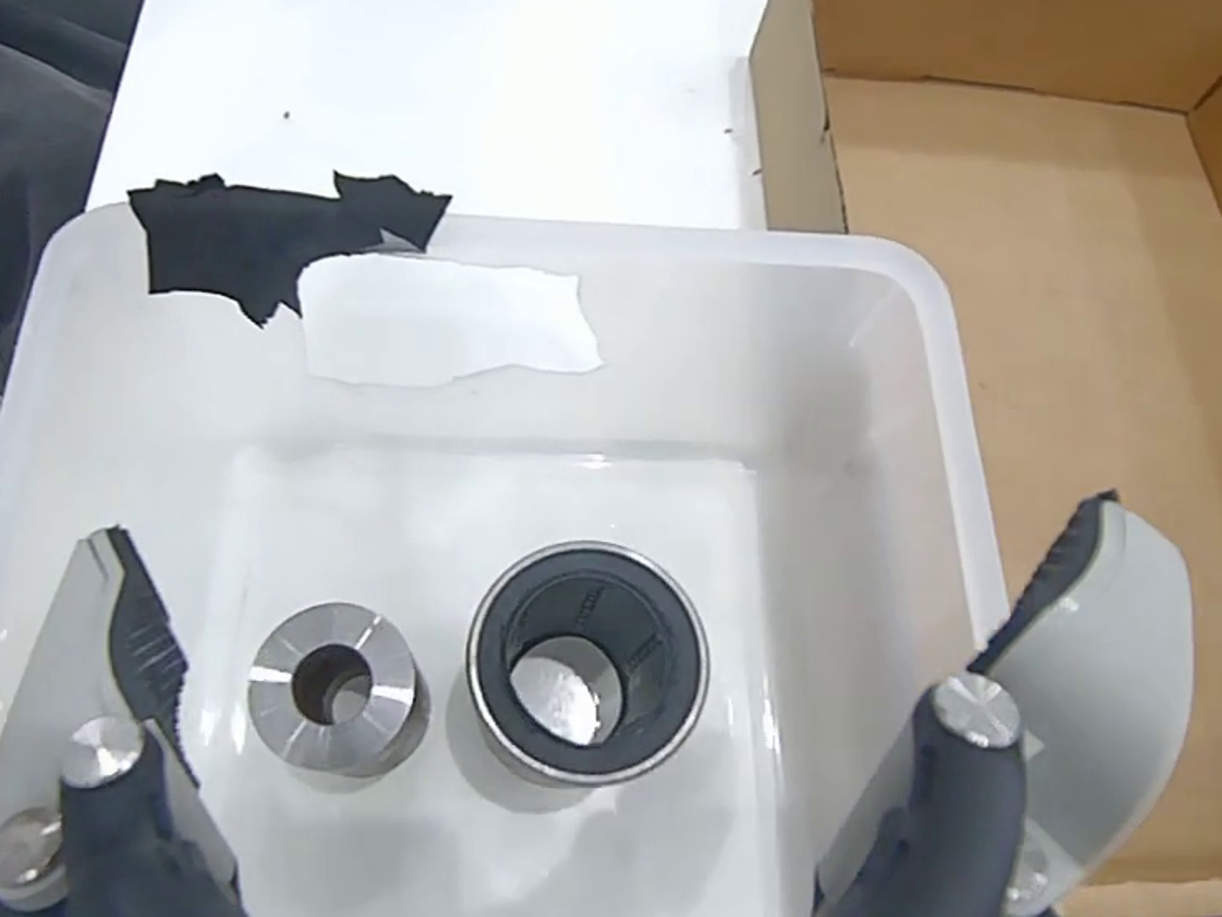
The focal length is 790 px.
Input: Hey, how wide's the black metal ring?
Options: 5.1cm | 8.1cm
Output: 5.1cm
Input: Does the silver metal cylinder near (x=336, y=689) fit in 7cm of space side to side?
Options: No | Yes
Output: Yes
